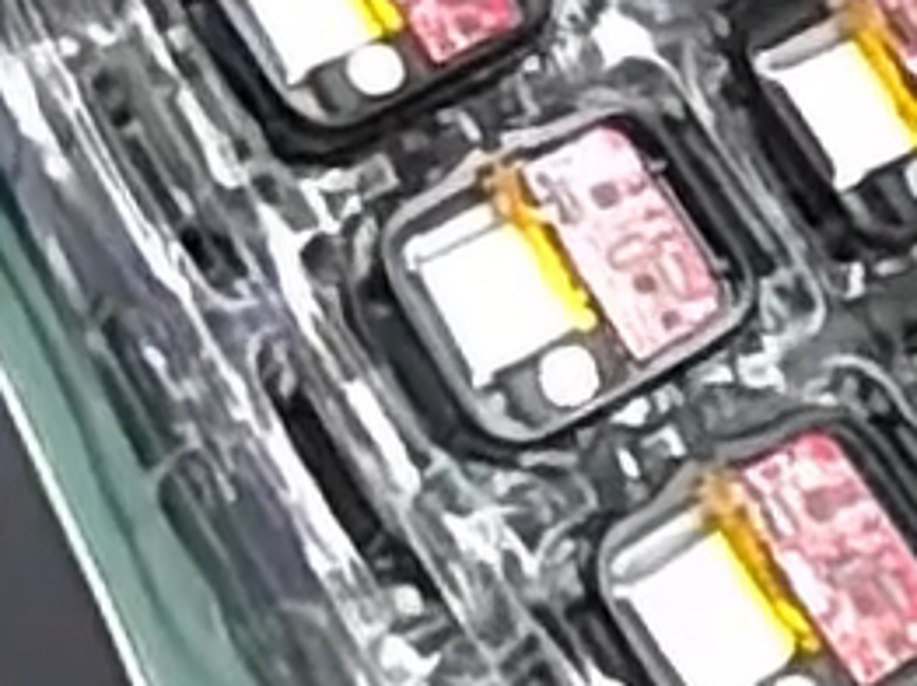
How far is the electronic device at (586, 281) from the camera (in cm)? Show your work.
Edge pixels: (434, 369), (707, 210)
True size ≈ 4.2 cm
Size in the image = √((707 - 434)² + (369 - 210)²) = 316 px
Focal length ≈ 2290 px
Depth = focal length · true size / size in the image = 2290 · 4.2 / 316 = 30.4 cm
